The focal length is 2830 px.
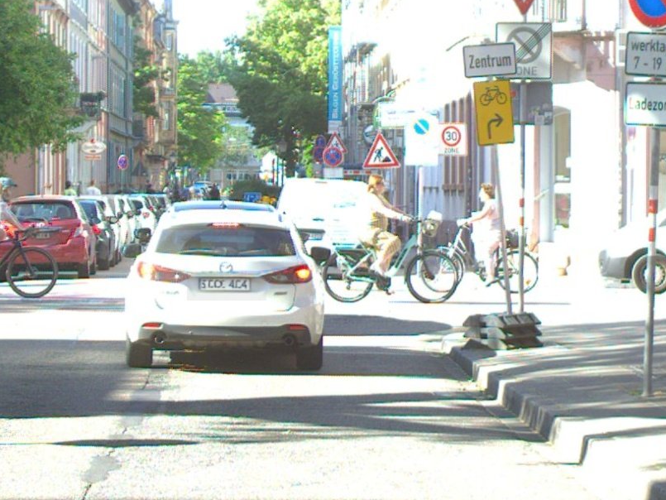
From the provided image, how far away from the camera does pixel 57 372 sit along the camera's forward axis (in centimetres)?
2543

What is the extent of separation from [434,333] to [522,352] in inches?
195

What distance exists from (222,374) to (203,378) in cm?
80

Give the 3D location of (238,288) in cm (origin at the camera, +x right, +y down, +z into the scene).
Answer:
(-84, 34, 2532)

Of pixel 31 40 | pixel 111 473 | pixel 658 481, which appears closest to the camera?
pixel 658 481

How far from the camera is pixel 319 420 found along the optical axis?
20475 millimetres

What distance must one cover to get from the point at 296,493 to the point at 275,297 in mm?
10041

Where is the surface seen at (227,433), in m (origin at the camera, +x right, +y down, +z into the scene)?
(-0.71, 1.23, 19.20)

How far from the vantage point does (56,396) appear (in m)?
22.3

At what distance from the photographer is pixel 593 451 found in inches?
710

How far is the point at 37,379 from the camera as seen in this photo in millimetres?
24461

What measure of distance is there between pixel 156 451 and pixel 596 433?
281 cm

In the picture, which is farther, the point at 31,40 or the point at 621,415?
the point at 31,40

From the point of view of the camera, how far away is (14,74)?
6355 centimetres

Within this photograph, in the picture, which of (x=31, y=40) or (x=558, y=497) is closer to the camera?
(x=558, y=497)

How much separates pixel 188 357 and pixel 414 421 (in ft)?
17.4

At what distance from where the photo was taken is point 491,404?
22504 mm

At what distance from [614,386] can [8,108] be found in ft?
141

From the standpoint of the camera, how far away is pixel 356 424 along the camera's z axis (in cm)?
2023

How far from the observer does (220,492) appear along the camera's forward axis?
15.2 meters

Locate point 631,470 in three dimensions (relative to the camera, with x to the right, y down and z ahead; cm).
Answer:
(171, 126, 1631)

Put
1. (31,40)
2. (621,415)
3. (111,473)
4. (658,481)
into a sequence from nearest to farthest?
(658,481) → (111,473) → (621,415) → (31,40)
